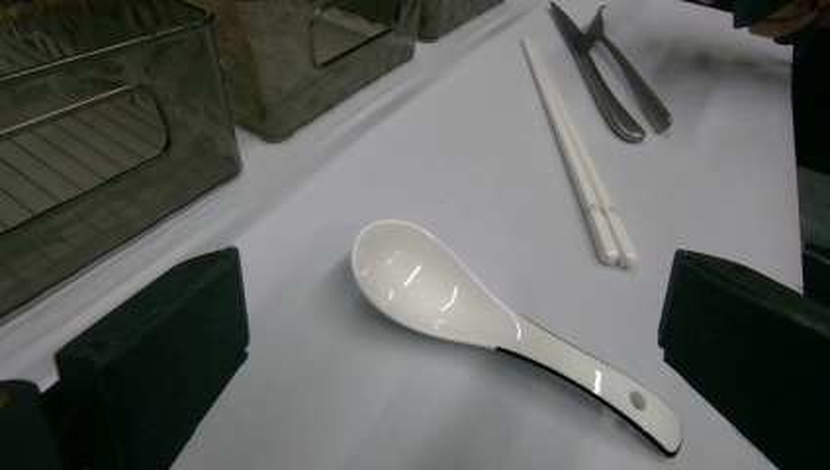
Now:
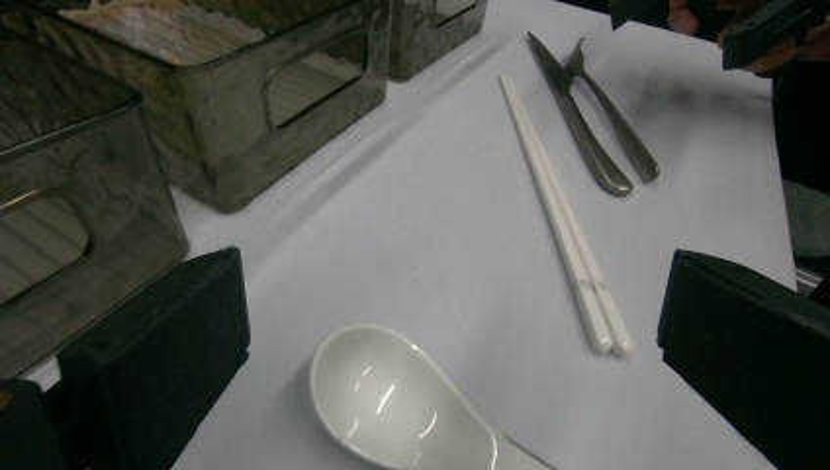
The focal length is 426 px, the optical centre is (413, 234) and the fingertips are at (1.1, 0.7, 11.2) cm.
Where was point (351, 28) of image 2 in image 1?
out of view
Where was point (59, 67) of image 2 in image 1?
out of view
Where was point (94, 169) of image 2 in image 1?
[175, 77]
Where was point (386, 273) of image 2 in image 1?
[414, 192]
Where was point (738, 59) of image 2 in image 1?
[749, 18]
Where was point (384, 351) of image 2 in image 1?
[413, 240]
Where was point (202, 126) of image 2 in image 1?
[258, 56]
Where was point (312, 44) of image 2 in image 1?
out of view
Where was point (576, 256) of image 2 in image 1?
[589, 188]
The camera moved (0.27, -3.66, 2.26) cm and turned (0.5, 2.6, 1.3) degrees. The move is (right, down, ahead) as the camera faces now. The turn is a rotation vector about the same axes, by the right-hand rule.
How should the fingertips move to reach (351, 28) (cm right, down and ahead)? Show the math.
Same point in image 1: out of view, so can't triangulate
Depth by eye ~ 22.7 cm
Right of the camera = (x - centre x) * depth / focal length = (351 - 413) * 22.7 / 426 = -3.3 cm
Down from the camera = (y - centre y) * depth / focal length = (28 - 234) * 22.7 / 426 = -11.0 cm
Offset = (right, down, depth) - fingertips = (-3.3, -11.0, 22.7) - (1.1, 0.7, 11.2) = (-4.4, -11.7, 11.5) cm
Between the fingers? no
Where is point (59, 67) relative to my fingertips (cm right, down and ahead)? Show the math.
Same point in image 1: out of view, so can't triangulate
Depth by eye ~ 15.5 cm
Right of the camera = (x - centre x) * depth / focal length = (59 - 413) * 15.5 / 426 = -12.9 cm
Down from the camera = (y - centre y) * depth / focal length = (67 - 234) * 15.5 / 426 = -6.1 cm
Offset = (right, down, depth) - fingertips = (-12.9, -6.1, 15.5) - (1.1, 0.7, 11.2) = (-14.0, -6.8, 4.3) cm
Between the fingers? no
